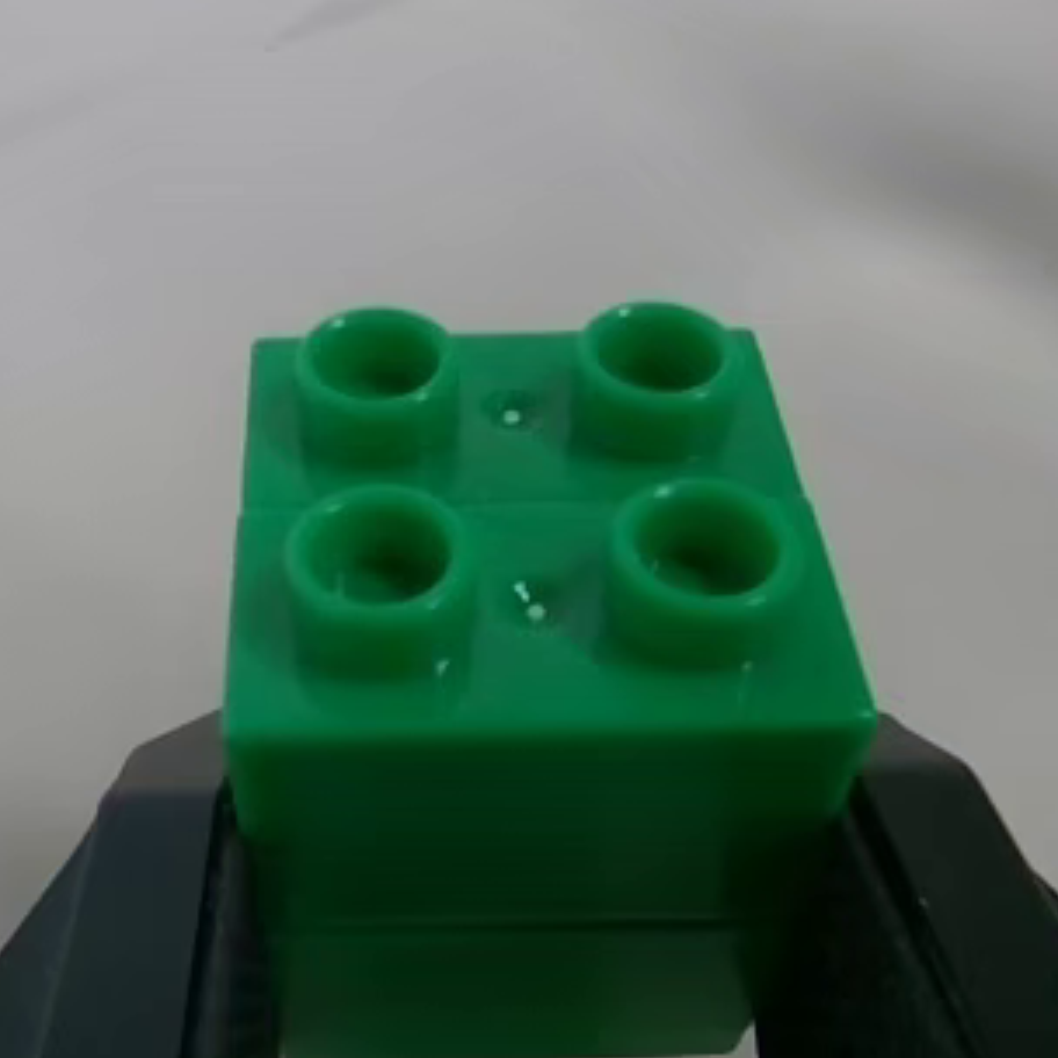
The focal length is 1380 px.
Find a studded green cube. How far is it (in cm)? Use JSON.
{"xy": [551, 701], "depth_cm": 7.0}
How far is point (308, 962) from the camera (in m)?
0.09
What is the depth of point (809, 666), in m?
0.07
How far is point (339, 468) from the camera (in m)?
0.08
